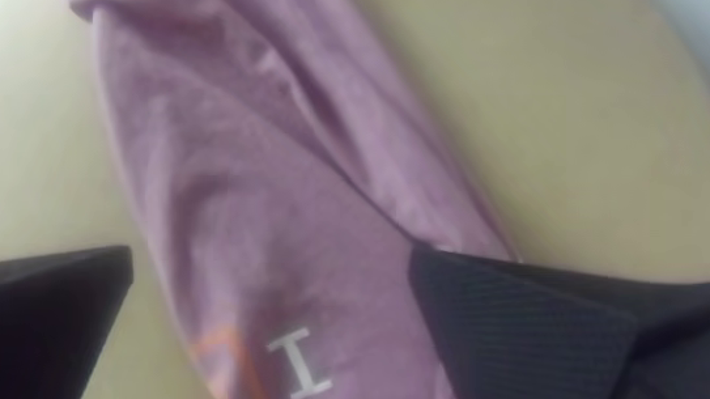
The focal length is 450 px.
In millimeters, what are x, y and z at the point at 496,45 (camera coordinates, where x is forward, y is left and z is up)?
(233, -82, 83)

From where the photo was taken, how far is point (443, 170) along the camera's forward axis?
21.2 centimetres

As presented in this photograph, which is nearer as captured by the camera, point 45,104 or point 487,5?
point 45,104

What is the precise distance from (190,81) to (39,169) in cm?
8.9

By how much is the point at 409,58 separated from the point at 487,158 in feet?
0.211

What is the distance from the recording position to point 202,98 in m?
0.192

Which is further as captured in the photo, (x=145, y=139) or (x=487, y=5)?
(x=487, y=5)

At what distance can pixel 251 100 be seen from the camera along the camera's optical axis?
19.8 cm

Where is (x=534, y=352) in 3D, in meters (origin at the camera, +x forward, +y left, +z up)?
(0.067, -0.030, -0.025)

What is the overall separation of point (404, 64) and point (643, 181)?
16.4 centimetres

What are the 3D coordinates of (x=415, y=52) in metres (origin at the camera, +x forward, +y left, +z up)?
(0.224, -0.033, 0.075)

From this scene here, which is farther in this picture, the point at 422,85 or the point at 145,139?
the point at 422,85

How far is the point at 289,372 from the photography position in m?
0.180

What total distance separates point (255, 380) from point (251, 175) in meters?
0.089

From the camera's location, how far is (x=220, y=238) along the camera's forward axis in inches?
7.21

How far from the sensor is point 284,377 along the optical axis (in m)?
0.179

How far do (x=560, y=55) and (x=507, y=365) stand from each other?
222mm

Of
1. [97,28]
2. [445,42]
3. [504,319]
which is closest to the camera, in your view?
[504,319]

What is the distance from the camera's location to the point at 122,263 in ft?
0.315

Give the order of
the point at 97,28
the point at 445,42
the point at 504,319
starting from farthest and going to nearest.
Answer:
1. the point at 445,42
2. the point at 97,28
3. the point at 504,319

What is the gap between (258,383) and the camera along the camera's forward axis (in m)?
0.176

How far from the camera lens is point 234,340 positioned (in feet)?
0.582

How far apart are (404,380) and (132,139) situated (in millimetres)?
163
